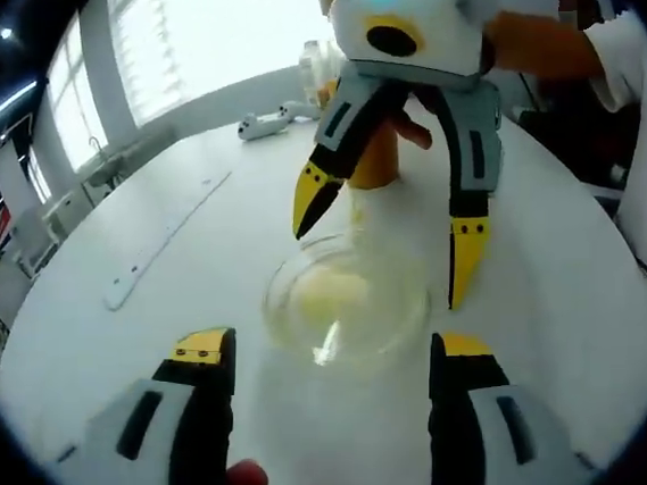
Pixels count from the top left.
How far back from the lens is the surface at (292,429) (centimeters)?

10.6 centimeters.

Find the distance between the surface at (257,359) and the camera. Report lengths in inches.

5.7 inches.

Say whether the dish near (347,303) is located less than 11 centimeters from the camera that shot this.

Nope.

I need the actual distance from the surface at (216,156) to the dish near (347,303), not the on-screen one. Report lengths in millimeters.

482 millimeters.

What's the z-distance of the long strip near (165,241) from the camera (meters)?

0.273 meters.

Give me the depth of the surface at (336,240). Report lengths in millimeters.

211 millimeters.

